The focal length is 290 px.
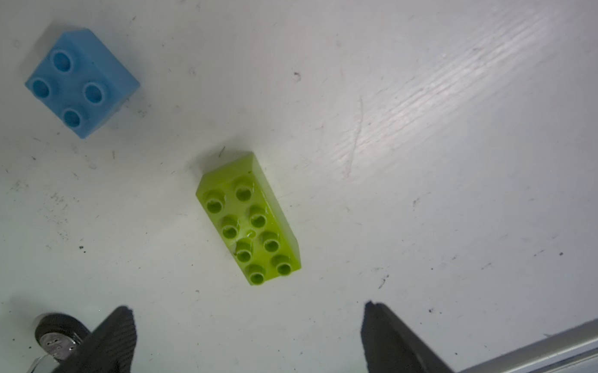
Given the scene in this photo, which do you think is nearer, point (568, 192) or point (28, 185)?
point (28, 185)

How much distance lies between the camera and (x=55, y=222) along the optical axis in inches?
6.28

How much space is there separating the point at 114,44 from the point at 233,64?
2.20 inches

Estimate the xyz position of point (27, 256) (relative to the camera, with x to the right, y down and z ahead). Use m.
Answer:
(-0.178, 0.044, 0.170)

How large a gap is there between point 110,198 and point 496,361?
0.293m

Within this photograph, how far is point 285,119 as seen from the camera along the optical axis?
5.68 inches

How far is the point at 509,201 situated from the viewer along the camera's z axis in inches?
7.13

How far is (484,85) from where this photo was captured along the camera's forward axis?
147mm

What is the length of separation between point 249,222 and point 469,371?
21.9 centimetres

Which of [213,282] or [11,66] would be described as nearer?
[11,66]

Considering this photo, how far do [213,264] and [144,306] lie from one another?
0.212 feet

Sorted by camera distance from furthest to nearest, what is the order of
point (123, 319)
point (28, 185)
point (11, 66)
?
point (28, 185)
point (11, 66)
point (123, 319)

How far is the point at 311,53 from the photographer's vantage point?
0.130 meters

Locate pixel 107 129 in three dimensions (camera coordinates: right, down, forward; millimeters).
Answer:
(-100, -27, 136)

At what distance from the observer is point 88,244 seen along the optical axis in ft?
0.557

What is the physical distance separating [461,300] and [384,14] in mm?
178

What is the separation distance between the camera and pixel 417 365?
7.8cm

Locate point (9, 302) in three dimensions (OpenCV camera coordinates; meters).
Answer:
(-0.210, 0.080, 0.188)

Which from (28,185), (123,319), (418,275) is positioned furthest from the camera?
(418,275)

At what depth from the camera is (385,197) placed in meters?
0.172

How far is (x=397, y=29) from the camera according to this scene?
0.130m

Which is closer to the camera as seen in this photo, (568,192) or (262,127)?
(262,127)

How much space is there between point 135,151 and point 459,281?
0.210 metres
